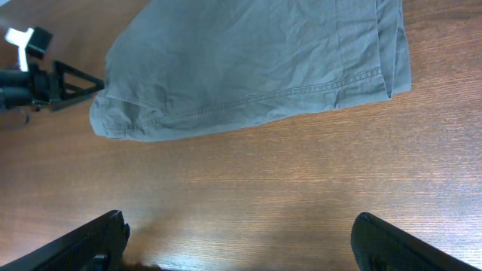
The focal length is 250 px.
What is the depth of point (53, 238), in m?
0.541
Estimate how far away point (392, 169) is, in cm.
29.5
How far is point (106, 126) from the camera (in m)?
0.454
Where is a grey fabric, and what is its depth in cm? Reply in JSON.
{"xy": [221, 66], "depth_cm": 41.0}
